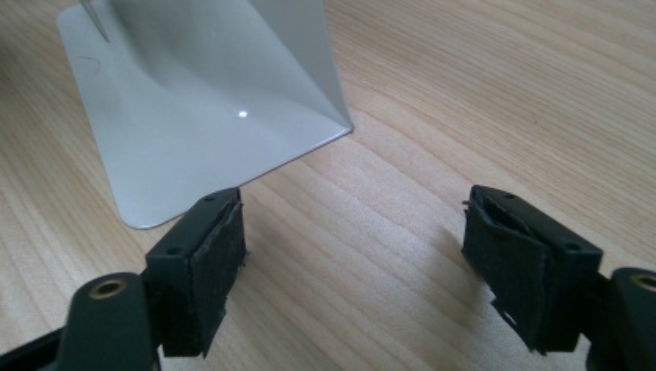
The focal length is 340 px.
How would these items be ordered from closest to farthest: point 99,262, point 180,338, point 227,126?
1. point 180,338
2. point 99,262
3. point 227,126

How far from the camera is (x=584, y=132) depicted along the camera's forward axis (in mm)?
130

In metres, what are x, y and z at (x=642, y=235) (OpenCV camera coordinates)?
(0.101, 0.016, 0.109)

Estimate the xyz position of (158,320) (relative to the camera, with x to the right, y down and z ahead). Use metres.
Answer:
(-0.030, 0.024, 0.060)

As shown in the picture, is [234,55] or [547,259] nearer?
[547,259]

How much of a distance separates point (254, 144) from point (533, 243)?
0.09 meters

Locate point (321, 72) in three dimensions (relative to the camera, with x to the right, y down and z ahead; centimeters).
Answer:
(-0.3, -4.8, 14.4)

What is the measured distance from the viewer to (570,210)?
0.11 m

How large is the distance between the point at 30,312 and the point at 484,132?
0.518 ft

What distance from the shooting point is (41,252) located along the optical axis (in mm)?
105

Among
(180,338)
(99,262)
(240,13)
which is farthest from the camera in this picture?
(240,13)

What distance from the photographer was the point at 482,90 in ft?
0.46

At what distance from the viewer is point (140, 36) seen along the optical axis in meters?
0.15

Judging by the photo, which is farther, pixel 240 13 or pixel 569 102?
pixel 240 13

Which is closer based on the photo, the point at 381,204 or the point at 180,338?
the point at 180,338

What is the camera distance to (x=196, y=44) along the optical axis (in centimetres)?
15.3

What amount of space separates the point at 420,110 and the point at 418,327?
81 mm

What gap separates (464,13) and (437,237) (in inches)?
4.72

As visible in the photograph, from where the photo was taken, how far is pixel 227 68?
0.477ft

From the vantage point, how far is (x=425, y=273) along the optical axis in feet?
0.34

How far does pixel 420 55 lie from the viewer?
150mm

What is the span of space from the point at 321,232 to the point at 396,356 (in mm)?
41

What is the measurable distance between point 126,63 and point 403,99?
120 millimetres
